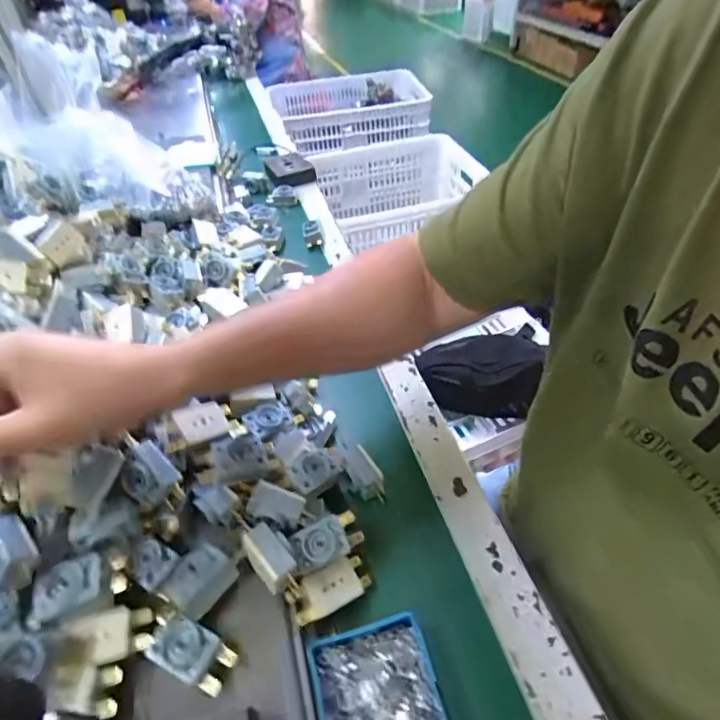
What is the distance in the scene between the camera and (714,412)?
0.228 m

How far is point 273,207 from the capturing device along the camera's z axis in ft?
2.270

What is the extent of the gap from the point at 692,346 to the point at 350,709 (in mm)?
282

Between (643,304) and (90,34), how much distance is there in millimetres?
1404

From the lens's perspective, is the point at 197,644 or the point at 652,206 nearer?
the point at 652,206

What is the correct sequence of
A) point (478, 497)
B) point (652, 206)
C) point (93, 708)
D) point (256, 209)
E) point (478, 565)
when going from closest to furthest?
point (652, 206), point (93, 708), point (478, 565), point (478, 497), point (256, 209)

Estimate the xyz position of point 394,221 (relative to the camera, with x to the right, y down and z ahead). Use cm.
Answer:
(7.5, -30.2, 99.6)

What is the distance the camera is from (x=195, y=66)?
1263 mm

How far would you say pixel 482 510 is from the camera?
14.48 inches

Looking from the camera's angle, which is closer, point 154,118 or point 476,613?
point 476,613

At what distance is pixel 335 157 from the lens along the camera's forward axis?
125.8cm

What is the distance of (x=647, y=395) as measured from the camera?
26.2 cm

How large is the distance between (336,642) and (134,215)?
476 mm

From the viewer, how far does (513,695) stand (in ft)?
0.938

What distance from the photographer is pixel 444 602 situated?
0.322 m

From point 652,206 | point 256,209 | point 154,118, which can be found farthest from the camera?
point 154,118

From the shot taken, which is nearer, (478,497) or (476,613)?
(476,613)

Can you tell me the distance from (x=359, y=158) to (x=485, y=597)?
3.923 feet

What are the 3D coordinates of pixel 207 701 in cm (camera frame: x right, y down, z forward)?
(-8.8, 19.5, 26.5)

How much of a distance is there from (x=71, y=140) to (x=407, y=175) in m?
0.891

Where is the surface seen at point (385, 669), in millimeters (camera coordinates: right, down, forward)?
(16, 193, 290)

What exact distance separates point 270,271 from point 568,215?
353 millimetres

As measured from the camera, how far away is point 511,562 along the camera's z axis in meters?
0.339
